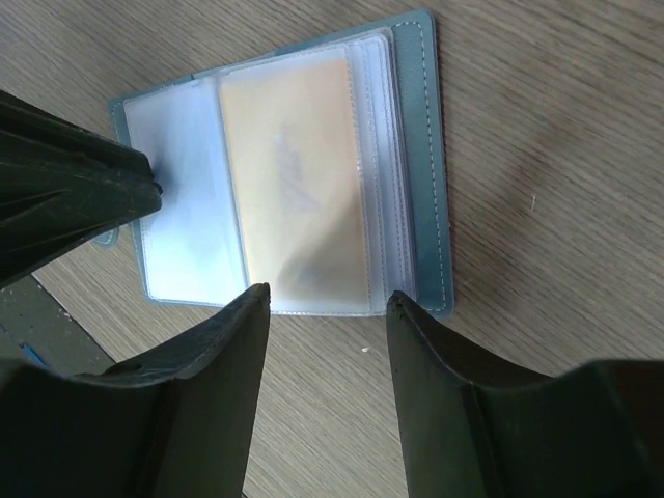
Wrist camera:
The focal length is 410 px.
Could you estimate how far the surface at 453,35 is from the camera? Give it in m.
It's roughly 0.128 meters from the lens.
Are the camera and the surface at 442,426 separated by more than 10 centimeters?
No.
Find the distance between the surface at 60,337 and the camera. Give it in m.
0.267 meters from the camera.
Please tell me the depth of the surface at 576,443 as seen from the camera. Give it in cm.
3.9 centimeters.
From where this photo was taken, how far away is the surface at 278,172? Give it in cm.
That's 15.5 centimeters.
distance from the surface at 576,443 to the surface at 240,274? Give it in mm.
It comes to 151 millimeters.
